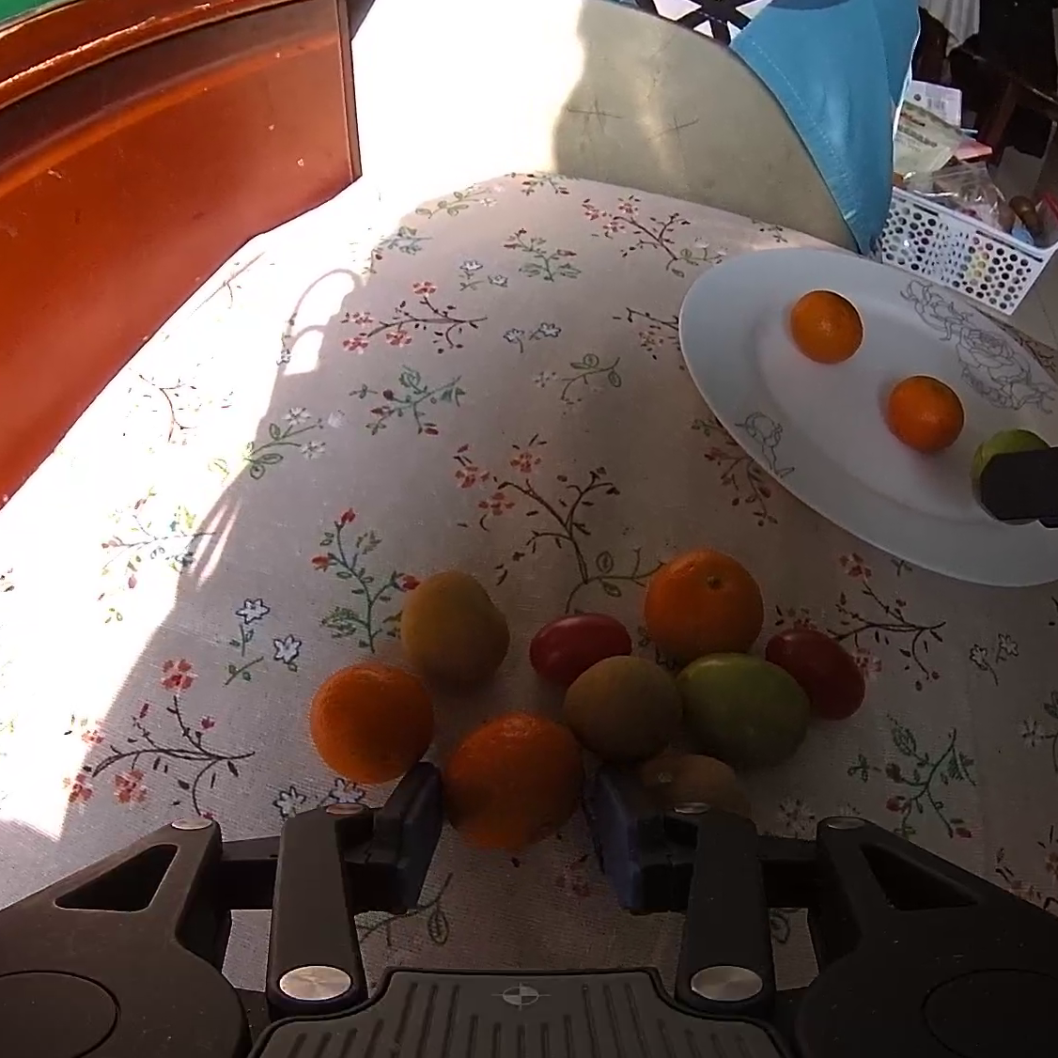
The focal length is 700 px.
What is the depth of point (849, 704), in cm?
17.5
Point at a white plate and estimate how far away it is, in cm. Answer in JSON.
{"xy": [811, 420], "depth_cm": 24.6}
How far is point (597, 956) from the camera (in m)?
0.148
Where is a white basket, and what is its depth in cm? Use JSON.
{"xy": [936, 242], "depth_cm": 95.1}
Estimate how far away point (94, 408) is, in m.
0.253
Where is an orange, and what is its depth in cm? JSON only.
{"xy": [372, 713], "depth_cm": 15.3}
